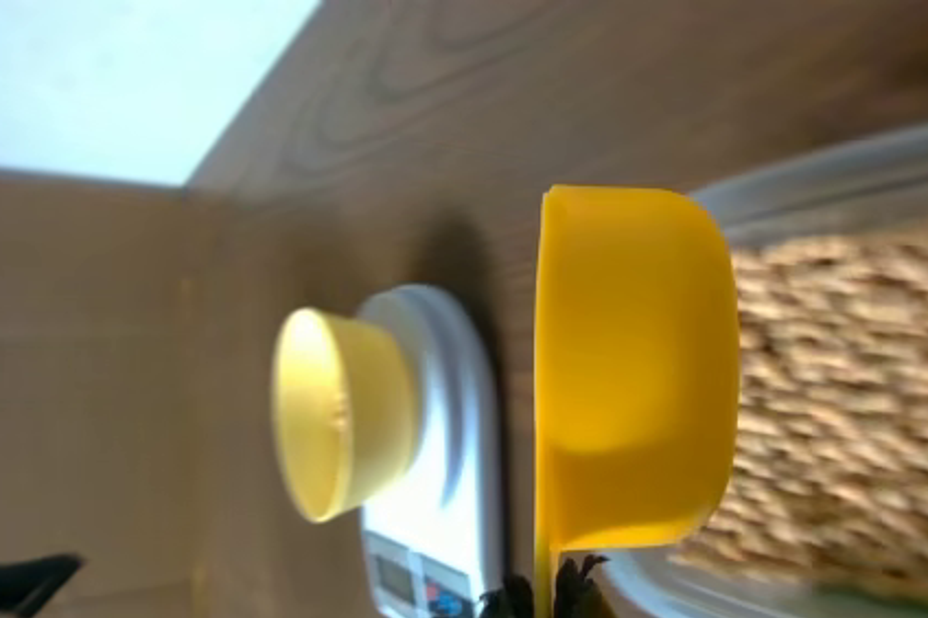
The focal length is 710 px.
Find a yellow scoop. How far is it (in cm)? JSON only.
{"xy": [635, 288], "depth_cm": 10.2}
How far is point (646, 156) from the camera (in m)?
0.296
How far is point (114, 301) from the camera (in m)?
1.028
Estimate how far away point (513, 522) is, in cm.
38.6
